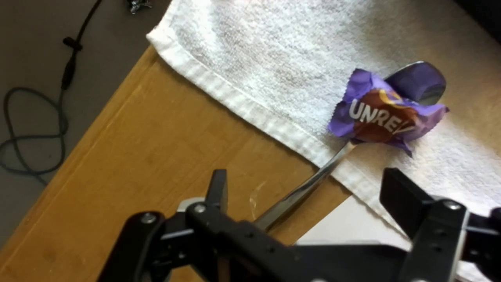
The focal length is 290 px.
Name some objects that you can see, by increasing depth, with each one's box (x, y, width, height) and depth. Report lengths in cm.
- purple candy wrapper: [328, 69, 121, 86]; 17.1 cm
- metal spoon: [254, 61, 192, 170]; 17.9 cm
- white towel: [147, 0, 354, 226]; 19.8 cm

